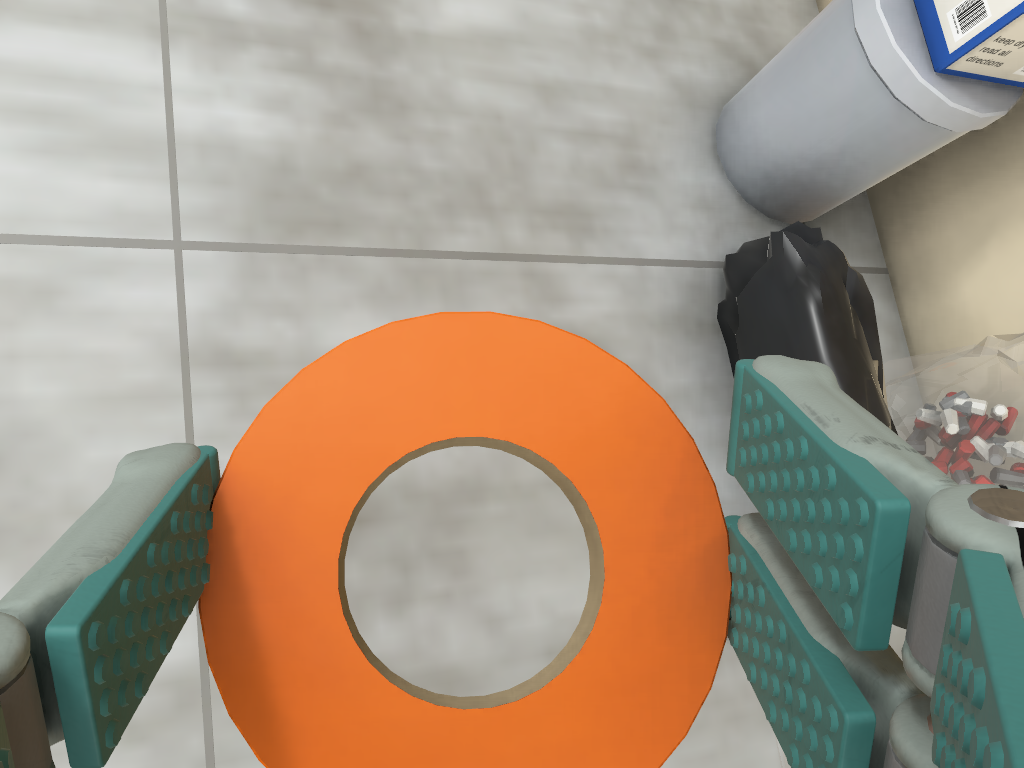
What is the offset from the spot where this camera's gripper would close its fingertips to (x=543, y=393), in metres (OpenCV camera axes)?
(0.010, -0.020, 0.014)

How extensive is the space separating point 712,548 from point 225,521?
0.241 feet

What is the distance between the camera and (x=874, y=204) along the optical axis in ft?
1.801

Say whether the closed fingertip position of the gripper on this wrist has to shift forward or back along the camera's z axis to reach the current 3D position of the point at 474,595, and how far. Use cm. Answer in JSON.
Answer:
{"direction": "forward", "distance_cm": 24.7}

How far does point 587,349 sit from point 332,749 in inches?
2.76

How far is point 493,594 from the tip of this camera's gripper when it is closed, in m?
0.259

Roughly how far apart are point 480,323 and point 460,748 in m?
0.063

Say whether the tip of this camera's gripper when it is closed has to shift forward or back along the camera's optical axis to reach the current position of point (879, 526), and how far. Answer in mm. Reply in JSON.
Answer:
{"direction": "back", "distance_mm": 37}

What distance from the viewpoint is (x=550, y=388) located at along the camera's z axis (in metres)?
0.142

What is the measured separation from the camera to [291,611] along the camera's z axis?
13.2 centimetres

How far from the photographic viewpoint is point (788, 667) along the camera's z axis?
115mm

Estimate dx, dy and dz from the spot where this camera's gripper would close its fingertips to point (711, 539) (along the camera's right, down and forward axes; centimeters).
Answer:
(3.6, 0.2, 1.2)

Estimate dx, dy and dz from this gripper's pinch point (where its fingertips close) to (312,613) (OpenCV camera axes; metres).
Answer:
(-0.024, 0.011, 0.004)

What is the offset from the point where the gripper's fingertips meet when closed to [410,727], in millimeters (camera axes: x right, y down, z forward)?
(-10, 27, 2)

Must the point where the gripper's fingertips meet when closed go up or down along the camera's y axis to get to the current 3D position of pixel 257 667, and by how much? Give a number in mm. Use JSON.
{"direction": "down", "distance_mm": 19}

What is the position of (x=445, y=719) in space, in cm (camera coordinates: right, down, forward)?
(-1.0, 4.8, 13.2)

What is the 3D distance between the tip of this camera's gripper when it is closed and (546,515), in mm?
274

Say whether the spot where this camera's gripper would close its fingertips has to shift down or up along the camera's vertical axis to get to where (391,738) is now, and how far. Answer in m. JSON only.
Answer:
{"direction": "down", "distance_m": 0.029}

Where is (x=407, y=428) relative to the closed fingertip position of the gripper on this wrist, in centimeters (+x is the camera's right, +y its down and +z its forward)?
(-1.1, -1.5, 1.0)

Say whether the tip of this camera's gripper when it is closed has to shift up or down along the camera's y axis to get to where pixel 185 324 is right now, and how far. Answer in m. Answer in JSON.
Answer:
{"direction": "up", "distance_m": 0.045}
